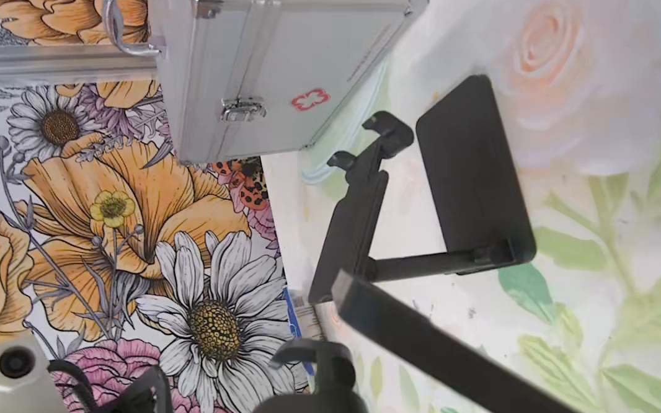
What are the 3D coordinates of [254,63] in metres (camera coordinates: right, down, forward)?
(-0.056, -0.096, 0.315)

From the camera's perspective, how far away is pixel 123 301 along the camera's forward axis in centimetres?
64.7

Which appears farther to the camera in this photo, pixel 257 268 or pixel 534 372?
pixel 257 268

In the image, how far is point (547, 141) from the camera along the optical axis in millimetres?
242

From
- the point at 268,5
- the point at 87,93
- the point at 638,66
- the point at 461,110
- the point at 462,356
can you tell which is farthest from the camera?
the point at 87,93

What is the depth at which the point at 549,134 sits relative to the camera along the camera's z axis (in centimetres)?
24.1

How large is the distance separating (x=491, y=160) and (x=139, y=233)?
581 millimetres

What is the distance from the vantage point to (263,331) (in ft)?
2.357

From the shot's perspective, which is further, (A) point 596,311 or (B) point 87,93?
(B) point 87,93

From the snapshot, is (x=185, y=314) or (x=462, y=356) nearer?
(x=462, y=356)

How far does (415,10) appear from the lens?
0.310 metres

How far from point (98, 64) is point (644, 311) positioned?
760mm

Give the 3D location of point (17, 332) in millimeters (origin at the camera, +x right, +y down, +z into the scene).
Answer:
(-461, 173, 588)

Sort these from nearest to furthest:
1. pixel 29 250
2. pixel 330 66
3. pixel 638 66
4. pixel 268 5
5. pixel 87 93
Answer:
1. pixel 638 66
2. pixel 268 5
3. pixel 330 66
4. pixel 29 250
5. pixel 87 93

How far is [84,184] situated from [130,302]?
18.8cm

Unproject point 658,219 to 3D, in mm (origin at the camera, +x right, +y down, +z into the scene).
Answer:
(151, 7, 197)

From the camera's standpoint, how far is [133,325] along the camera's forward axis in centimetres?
64.6

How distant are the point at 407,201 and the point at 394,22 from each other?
0.432 ft

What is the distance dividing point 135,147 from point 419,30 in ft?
1.773

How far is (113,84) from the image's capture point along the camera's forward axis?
2.302ft

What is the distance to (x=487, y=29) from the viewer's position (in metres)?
0.270

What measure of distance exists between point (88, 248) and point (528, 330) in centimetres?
63.2

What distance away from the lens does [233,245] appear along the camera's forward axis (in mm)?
726
